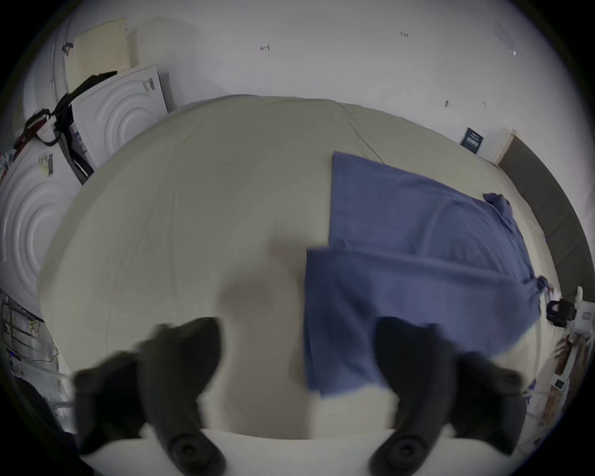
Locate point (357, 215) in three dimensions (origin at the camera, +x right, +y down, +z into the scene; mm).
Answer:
(81, -31, 229)

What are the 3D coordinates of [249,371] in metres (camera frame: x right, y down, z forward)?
(-0.044, 0.121, 0.128)

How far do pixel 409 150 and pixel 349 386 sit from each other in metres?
0.518

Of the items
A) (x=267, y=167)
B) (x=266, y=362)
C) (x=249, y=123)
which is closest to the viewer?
(x=266, y=362)

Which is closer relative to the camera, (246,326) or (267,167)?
(246,326)

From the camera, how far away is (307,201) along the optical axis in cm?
23.8

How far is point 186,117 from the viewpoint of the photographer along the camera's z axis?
0.477 m

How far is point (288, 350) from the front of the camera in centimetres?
14.1

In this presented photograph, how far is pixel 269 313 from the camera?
0.521 ft

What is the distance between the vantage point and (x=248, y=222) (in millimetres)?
215

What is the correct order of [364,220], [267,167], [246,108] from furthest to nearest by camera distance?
[246,108] → [267,167] → [364,220]

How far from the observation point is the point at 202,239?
0.198 meters

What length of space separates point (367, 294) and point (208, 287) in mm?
164

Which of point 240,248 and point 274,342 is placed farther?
point 240,248

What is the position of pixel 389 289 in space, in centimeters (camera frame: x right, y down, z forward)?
(9.7, 5.4, 16.6)

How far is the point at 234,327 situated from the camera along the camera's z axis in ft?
0.488

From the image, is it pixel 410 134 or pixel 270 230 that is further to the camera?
pixel 410 134

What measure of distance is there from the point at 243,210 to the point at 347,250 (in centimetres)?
14.2

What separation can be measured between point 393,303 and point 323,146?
1.013 feet

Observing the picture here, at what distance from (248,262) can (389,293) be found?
15.5 cm

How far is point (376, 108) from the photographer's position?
2.247 ft

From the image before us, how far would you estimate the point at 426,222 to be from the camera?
233mm

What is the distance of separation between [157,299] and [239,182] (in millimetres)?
201
